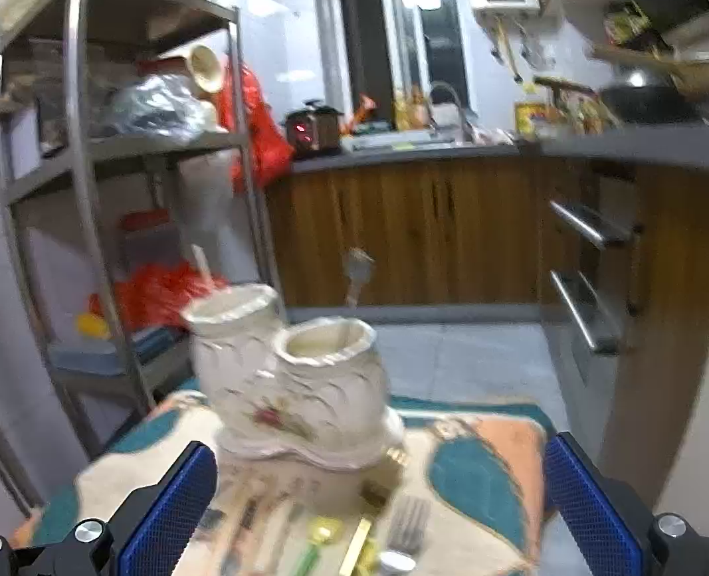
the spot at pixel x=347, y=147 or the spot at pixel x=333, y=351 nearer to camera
spot at pixel x=333, y=351
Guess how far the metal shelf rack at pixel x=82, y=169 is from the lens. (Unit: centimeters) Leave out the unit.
54.9
